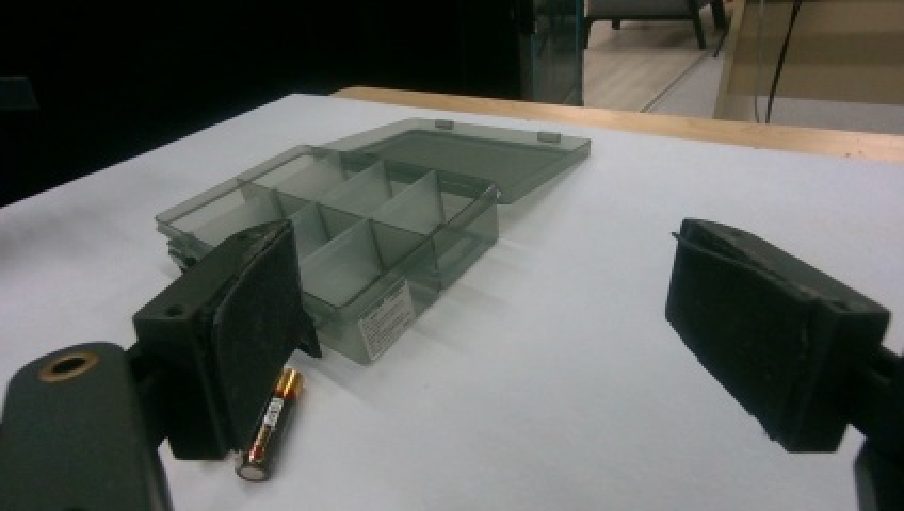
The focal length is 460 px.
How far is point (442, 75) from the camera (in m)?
1.23
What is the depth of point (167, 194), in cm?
45.2
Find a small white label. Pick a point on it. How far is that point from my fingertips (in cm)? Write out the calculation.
Where the fingertips would meet: pixel (487, 290), depth ≈ 11.2 cm
Small white label: pixel (384, 322), depth ≈ 22.9 cm
Forward = object depth - fingertip depth = 22.9 - 11.2 = 11.7 cm
Right of the fingertips ≈ -4.1 cm
Down from the fingertips ≈ 2.4 cm
Total distance = √(forward² + right² + down²) = √(11.7² + (-4.1)² + 2.4²) = 12.6 cm
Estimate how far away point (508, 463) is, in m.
0.18
